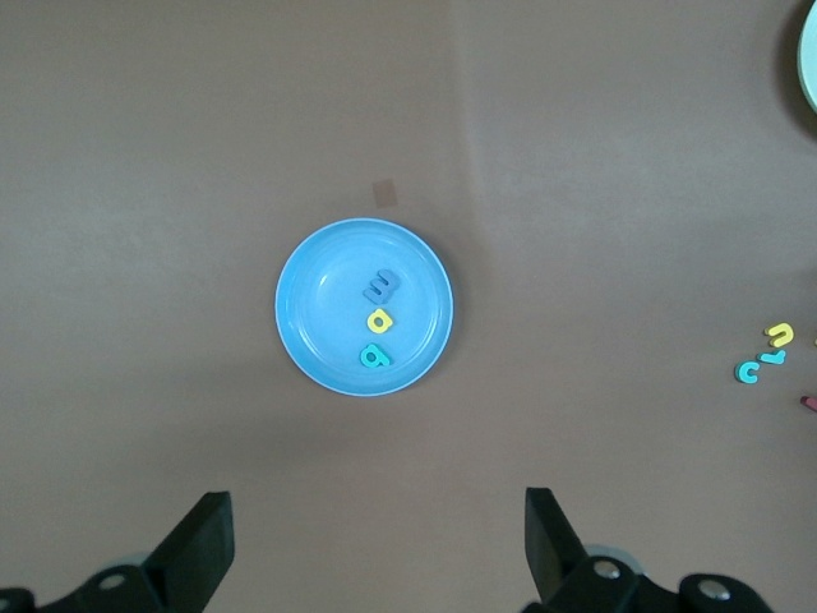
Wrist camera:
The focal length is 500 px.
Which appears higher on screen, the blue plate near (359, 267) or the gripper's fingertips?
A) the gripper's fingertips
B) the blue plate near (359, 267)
B)

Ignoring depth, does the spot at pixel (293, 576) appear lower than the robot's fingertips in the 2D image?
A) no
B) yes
B)

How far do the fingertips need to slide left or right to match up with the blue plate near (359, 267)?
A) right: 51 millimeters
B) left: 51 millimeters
B)

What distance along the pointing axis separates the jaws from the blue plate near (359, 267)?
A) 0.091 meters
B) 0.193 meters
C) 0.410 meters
C)

